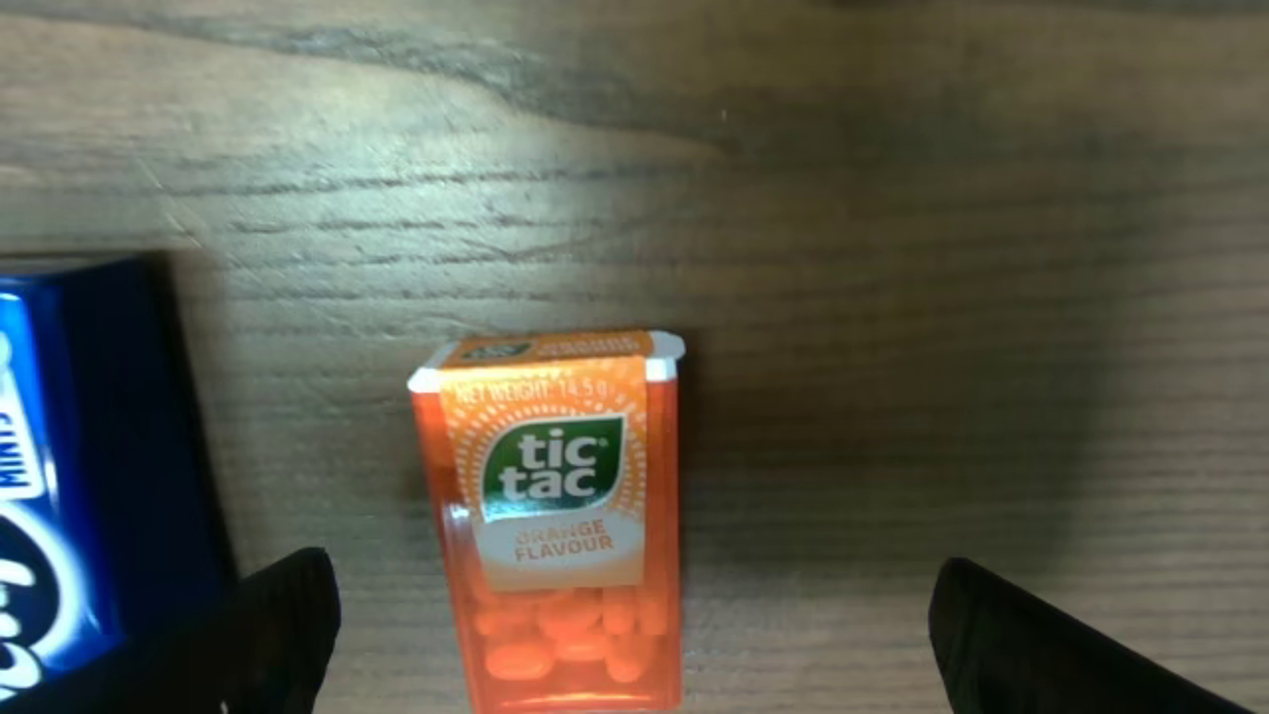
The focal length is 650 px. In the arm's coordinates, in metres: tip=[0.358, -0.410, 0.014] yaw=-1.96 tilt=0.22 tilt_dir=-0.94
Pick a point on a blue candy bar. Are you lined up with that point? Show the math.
Blue candy bar: at (90, 476)
Where the gripper would land: (621, 582)
Offset right in the picture ~ -0.077 m
Offset up in the picture ~ 0.019 m
Picture right, in the arm's axes = (cos(yaw), sin(yaw)) = (cos(-1.96), sin(-1.96)) = (-0.379, -0.925)
Picture up, in the arm's axes = (-sin(yaw), cos(yaw)) = (0.925, -0.379)
Move = offset right * picture right + offset up * picture up = -0.077 * (-0.379, -0.925) + 0.019 * (0.925, -0.379) = (0.047, 0.064) m
Target = tip + move = (0.358, -0.410) + (0.047, 0.064) = (0.405, -0.346) m
Length of the move = sqrt(0.047**2 + 0.064**2) = 0.079 m
Lined up (within 0.02 m)? 0.079 >= 0.02, so no
